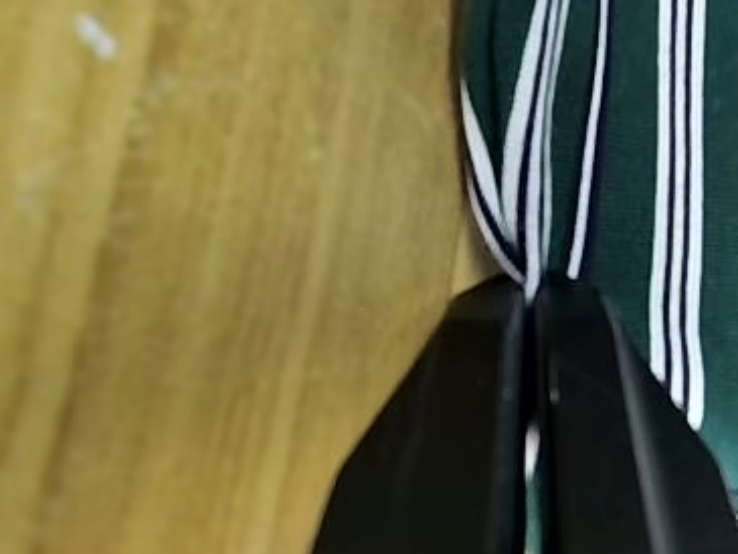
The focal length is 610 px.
[INFO] the point at column 174, row 5 range from camera (millimetres): 84
[INFO] larger camera distance the point at column 508, row 484 or the point at column 227, row 294: point at column 227, row 294
[INFO] closest to lens, the point at column 197, row 512 or the point at column 496, row 466: point at column 496, row 466
[INFO] depth order the point at column 694, row 336 vs the point at column 156, row 354 - farther: point at column 694, row 336
[INFO] point-to-point distance the point at column 227, row 294–the point at column 496, row 466 (millimetres): 46
[INFO] dist the point at column 197, row 512 to the point at column 508, row 484 (millimetres): 49
